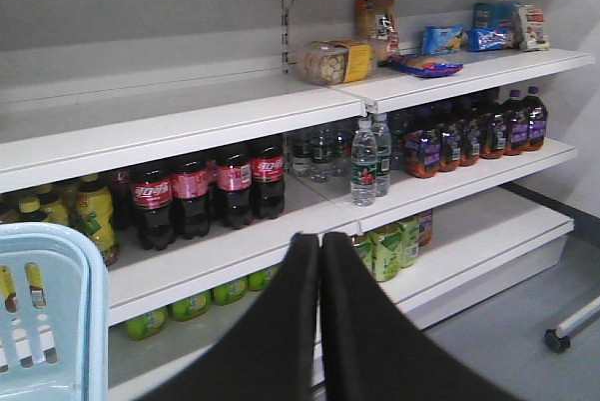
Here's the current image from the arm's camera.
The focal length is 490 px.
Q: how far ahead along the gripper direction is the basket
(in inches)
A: 7.6
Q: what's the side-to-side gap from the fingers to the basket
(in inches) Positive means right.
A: -7.5
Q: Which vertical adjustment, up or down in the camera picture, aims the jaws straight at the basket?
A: down
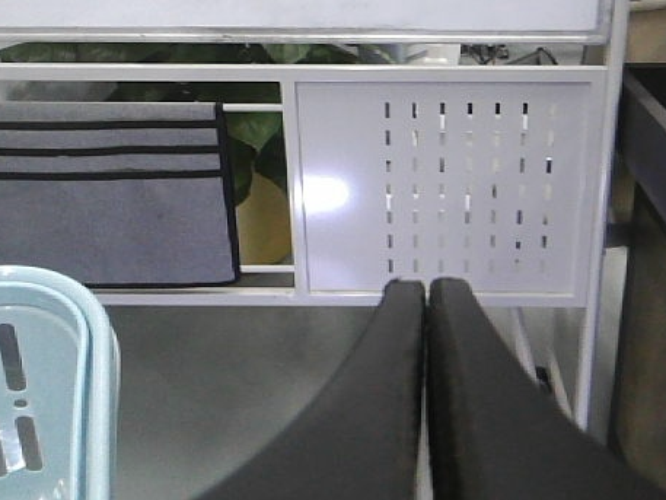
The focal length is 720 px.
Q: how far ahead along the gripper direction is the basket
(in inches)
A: 7.1
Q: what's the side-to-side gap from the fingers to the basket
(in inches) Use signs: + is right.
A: -6.8
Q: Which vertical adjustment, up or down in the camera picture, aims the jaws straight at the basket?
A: down
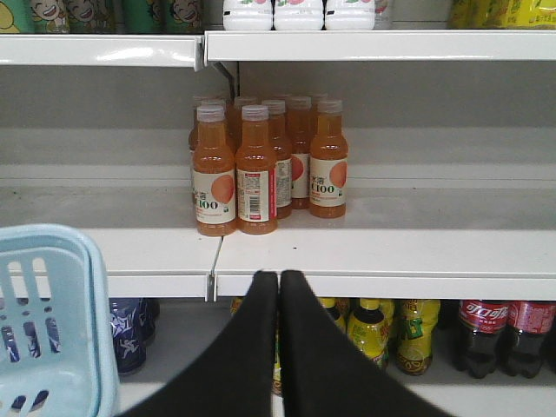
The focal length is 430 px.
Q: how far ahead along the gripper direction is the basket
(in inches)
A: 8.1
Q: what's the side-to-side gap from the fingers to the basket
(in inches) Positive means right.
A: -7.4
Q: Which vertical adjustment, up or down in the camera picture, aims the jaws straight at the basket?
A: down
